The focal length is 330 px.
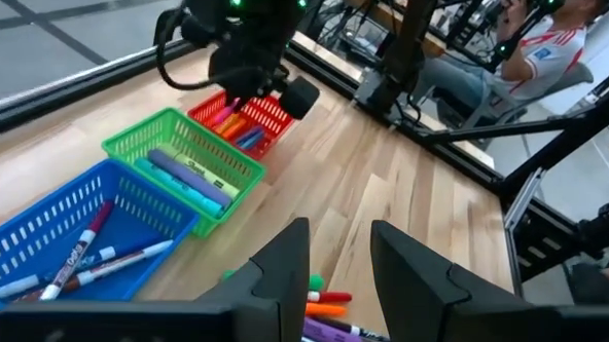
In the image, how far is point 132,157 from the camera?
40.0 centimetres

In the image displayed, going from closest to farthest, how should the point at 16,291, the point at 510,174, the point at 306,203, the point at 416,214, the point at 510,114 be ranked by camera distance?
the point at 16,291 → the point at 306,203 → the point at 416,214 → the point at 510,174 → the point at 510,114

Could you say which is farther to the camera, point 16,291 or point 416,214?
point 416,214

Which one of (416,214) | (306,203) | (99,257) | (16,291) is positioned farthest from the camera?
(416,214)

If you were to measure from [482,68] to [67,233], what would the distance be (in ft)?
6.22

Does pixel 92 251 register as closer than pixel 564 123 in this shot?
Yes

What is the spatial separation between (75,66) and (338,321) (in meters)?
1.85

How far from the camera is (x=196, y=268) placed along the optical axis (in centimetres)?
36.4

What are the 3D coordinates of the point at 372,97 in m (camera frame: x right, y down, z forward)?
(0.156, -0.169, 0.759)

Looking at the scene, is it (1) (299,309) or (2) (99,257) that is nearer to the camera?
(1) (299,309)

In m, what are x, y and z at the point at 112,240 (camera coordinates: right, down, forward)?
(-0.196, 0.071, 0.343)

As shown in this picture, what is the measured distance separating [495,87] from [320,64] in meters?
1.30

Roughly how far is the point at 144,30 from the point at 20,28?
0.61m

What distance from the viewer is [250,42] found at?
1.235ft

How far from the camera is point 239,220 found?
1.409 ft

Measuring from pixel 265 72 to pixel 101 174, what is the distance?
0.678 ft

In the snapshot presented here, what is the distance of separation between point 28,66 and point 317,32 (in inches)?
61.30

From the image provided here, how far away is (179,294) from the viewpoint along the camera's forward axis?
338mm

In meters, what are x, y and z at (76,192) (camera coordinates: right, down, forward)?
(-0.215, 0.020, 0.319)

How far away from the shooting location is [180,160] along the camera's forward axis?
43.2 centimetres

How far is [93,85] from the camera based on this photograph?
464 millimetres

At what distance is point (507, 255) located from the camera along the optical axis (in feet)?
2.05

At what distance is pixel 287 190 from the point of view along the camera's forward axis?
1.641ft
